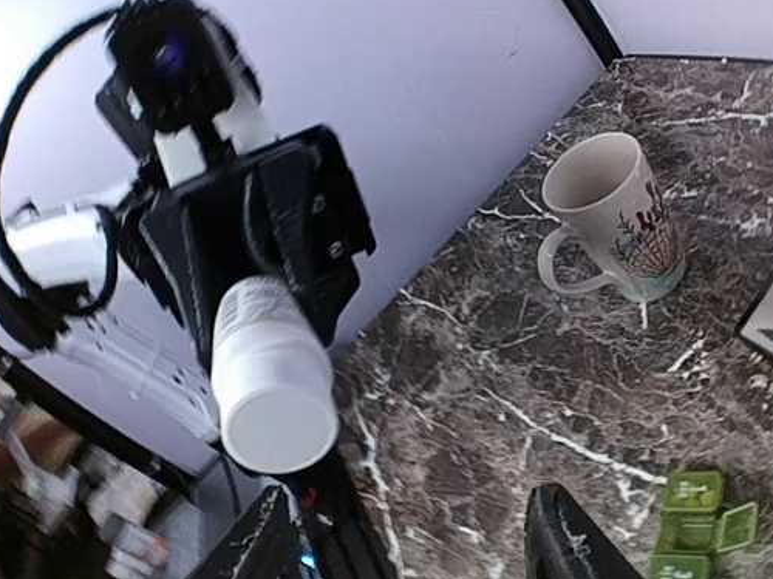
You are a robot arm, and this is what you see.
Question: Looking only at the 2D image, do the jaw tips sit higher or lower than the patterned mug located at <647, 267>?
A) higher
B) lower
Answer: B

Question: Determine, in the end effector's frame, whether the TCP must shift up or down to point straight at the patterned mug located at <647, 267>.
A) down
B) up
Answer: A

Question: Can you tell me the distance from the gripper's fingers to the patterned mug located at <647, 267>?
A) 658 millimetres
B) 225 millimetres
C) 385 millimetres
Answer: C

